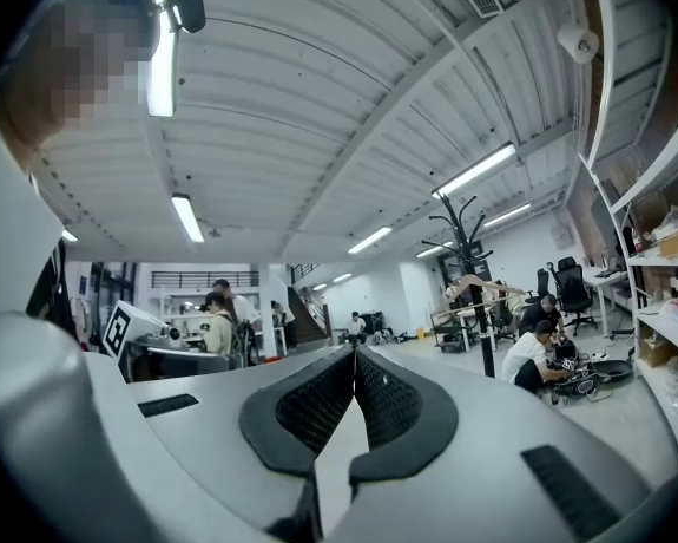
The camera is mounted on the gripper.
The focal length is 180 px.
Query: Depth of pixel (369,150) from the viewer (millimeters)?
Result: Pixel (369,150) sits about 1750 mm away.
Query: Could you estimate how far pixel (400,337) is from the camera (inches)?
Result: I'd say 194.6 in.
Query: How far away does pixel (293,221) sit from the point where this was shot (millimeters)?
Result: 3194 mm from the camera.
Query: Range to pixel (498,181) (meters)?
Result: Around 2.295 m.
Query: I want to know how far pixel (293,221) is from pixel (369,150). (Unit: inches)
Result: About 75.9 in.
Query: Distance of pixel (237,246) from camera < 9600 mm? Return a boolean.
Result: True
